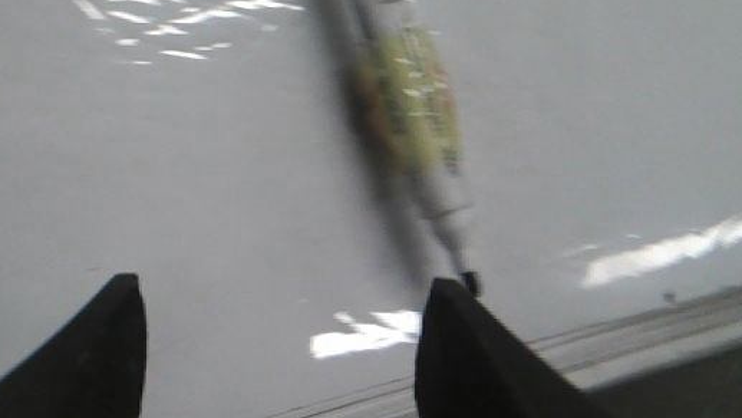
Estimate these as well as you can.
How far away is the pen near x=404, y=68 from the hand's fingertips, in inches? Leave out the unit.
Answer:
4.3
